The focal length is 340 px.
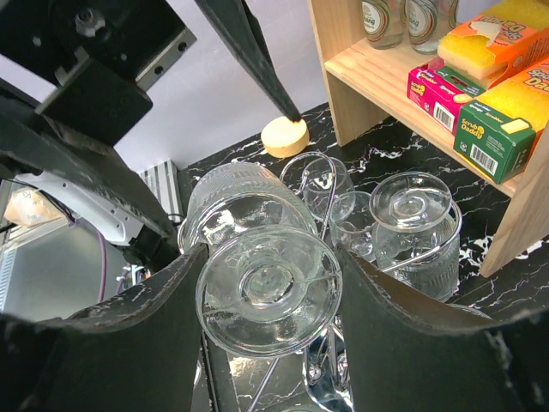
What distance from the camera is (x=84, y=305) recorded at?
0.71 meters

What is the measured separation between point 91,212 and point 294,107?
0.45 m

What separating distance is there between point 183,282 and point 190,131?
2.647ft

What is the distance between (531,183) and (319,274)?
31.5cm

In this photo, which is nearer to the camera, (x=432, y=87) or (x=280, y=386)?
(x=432, y=87)

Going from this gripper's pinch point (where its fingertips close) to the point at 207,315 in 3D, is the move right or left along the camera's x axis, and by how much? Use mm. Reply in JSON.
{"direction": "left", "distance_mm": 25}

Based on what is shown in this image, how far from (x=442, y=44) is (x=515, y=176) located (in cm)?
17.5

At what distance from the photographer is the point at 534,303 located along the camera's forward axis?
47.9cm

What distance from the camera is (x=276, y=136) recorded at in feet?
2.55

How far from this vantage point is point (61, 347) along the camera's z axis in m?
0.05

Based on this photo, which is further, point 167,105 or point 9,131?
point 167,105

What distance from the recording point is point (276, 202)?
0.505 feet

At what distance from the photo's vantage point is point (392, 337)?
7.4cm

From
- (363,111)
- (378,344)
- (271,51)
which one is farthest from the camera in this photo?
(271,51)

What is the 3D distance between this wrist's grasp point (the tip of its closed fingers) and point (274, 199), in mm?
24

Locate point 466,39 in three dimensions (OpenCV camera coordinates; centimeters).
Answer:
(21.2, -19.2, 37.5)

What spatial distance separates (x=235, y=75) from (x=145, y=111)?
0.62 m

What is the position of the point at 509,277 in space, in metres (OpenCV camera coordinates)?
(0.354, 0.104, 0.507)

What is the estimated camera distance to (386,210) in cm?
25.2

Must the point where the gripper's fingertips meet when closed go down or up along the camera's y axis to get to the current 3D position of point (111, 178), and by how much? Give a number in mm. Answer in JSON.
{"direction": "up", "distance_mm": 36}

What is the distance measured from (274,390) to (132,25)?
0.51 m

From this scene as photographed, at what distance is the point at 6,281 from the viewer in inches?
32.49

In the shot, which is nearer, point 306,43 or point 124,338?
point 124,338

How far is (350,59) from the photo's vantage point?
1.862ft

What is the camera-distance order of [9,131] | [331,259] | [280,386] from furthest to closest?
[280,386], [9,131], [331,259]

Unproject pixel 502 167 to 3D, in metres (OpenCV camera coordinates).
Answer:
(0.230, -0.043, 0.341)

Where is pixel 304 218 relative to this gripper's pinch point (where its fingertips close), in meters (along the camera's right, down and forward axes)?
(0.014, -0.015, 0.010)
